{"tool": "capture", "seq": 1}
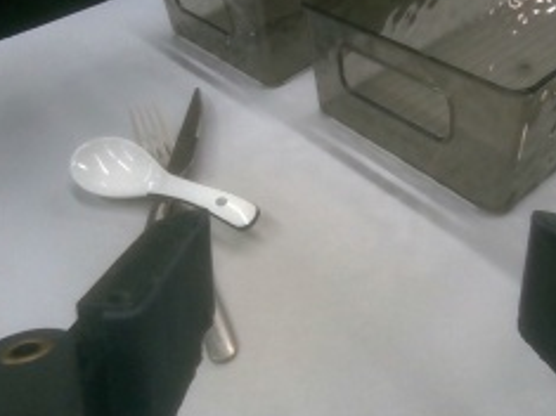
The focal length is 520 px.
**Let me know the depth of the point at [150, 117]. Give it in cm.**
37.8 cm

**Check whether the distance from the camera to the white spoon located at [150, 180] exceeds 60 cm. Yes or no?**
no

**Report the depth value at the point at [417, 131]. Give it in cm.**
27.1 cm

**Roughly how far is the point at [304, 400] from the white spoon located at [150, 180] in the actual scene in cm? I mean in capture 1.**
15.9 cm

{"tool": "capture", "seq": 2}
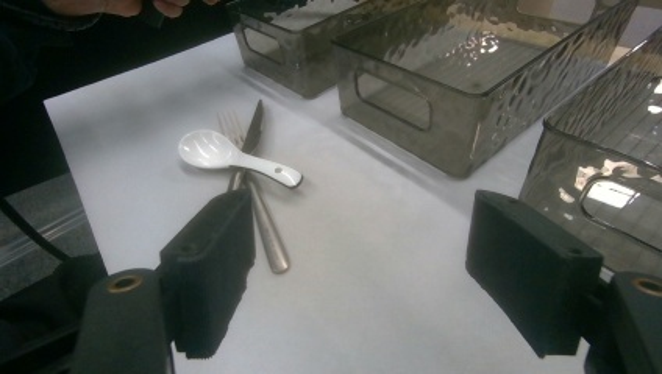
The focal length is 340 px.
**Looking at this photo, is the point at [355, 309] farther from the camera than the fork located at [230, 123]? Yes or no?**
no

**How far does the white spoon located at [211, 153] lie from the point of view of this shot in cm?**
31.2 cm

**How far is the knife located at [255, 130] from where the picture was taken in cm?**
33.5 cm

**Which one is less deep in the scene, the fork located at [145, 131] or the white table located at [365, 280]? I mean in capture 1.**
the white table

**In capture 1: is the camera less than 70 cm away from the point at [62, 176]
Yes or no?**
yes

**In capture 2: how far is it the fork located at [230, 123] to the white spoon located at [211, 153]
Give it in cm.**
6.4 cm

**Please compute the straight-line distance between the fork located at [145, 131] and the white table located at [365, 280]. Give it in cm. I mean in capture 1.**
20.0 cm

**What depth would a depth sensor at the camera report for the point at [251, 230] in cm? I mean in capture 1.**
28.3 cm

